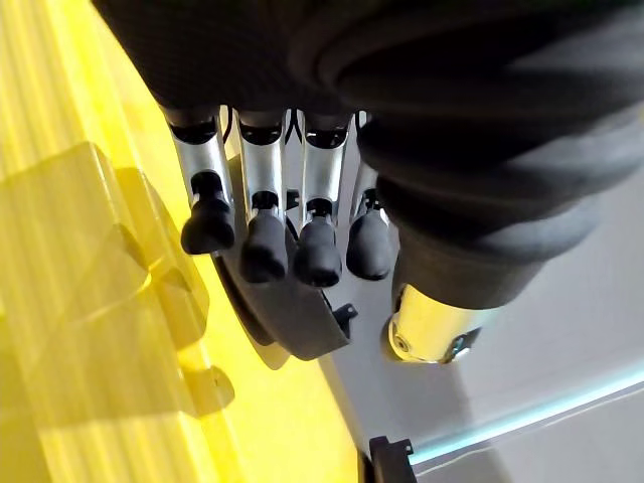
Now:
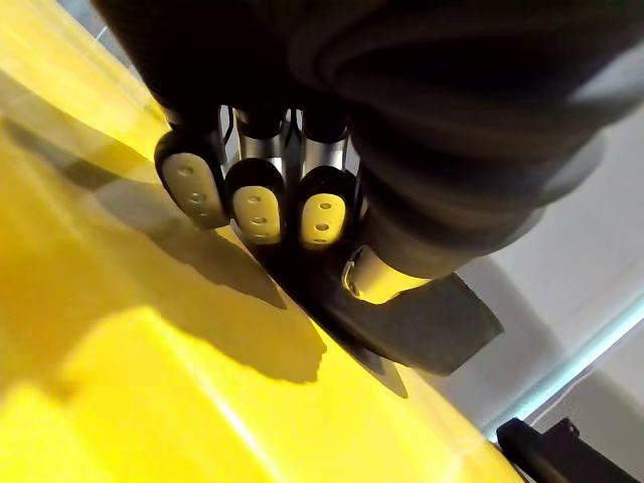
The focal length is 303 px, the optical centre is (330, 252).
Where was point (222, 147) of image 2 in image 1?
on the gripper
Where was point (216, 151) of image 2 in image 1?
on the gripper
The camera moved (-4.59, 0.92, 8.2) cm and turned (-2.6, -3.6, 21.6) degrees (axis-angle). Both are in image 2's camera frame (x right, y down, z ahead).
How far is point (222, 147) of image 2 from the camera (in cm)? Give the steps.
Same point in image 1: it moves with the camera, so can't triangulate
Depth ≈ 10.5 cm
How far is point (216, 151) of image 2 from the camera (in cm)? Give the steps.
Same point in image 1: it moves with the camera, so can't triangulate
Depth ≈ 10.0 cm
